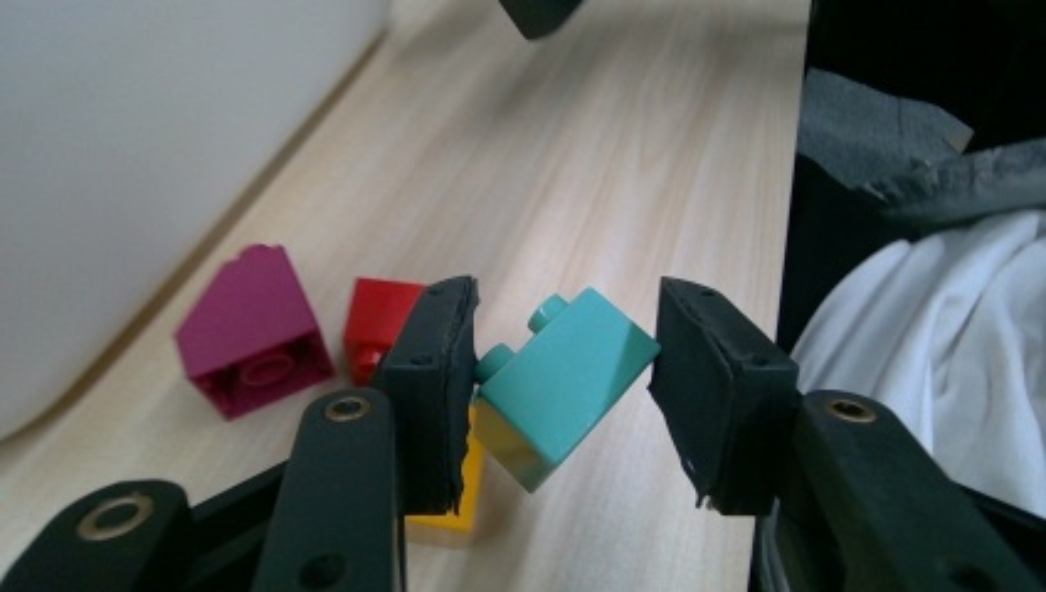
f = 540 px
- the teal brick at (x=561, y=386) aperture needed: 16 millimetres
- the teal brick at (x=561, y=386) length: 32 millimetres
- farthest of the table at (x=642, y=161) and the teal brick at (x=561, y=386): the table
